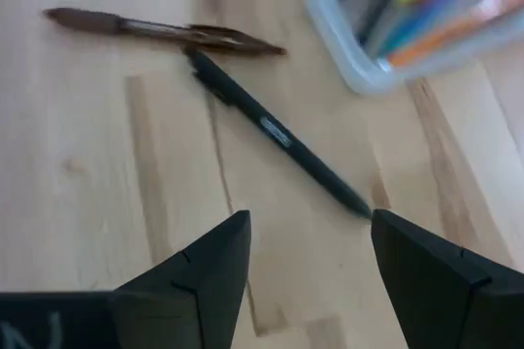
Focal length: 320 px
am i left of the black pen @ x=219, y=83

No

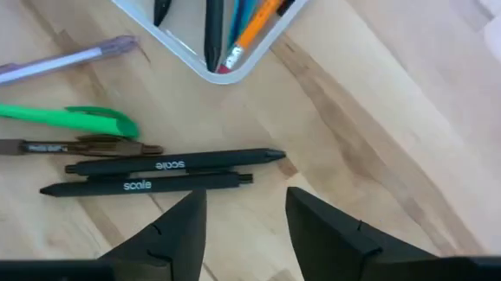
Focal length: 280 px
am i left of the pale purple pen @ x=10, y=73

No

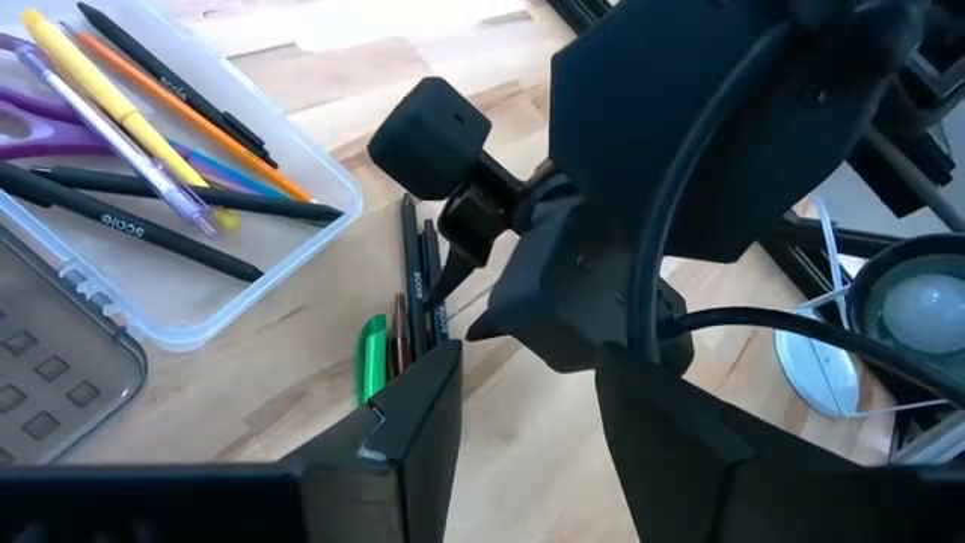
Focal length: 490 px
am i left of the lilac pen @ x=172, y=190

No

